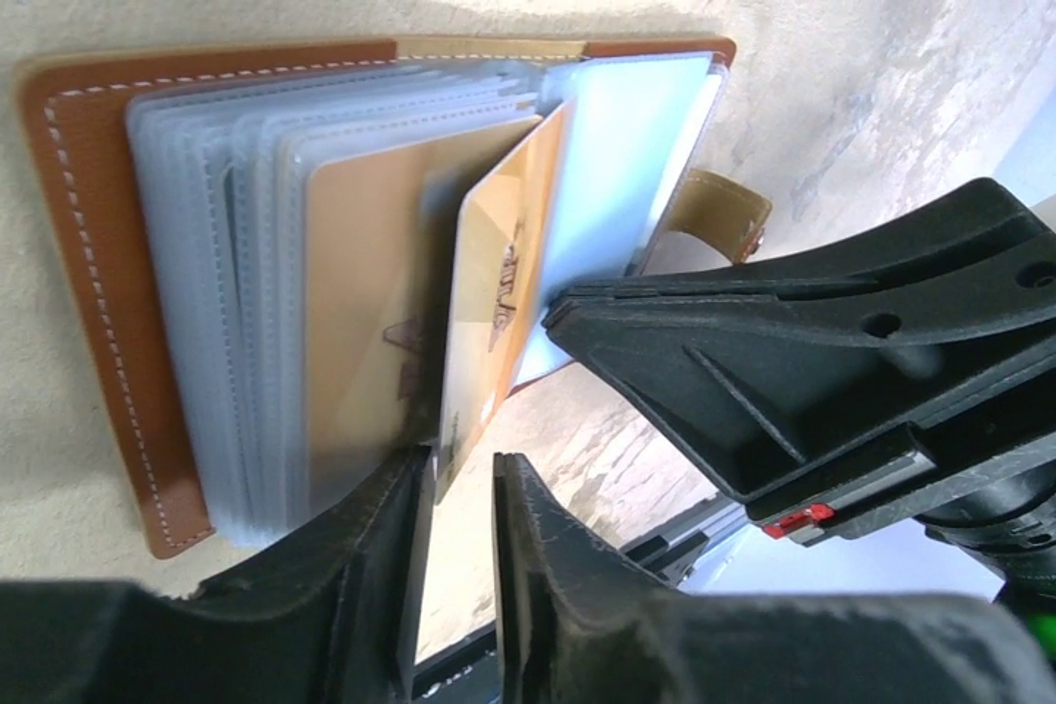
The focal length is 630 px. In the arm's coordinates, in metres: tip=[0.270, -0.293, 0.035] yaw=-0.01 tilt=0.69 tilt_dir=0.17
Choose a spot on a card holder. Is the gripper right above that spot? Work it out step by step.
Card holder: at (78, 88)
Going straight down, the gripper lands at: (447, 449)
Gap right in the image ≈ -0.044 m
Gap up in the image ≈ 0.089 m
Image right, in the arm's axes = (cos(yaw), sin(yaw)) = (cos(-0.01), sin(-0.01)) = (1.000, -0.010)
Image up, in the arm's axes = (-sin(yaw), cos(yaw)) = (0.010, 1.000)
Move = gap right · image right + gap up · image up = -0.044 · (1.000, -0.010) + 0.089 · (0.010, 1.000) = (-0.043, 0.089) m
New position = tip + move = (0.270, -0.293) + (-0.043, 0.089) = (0.227, -0.204) m
Length of the move = √((-0.043)² + 0.089²) = 0.099 m
Lined up (within 0.02 m)? 0.099 ≥ 0.02, so no
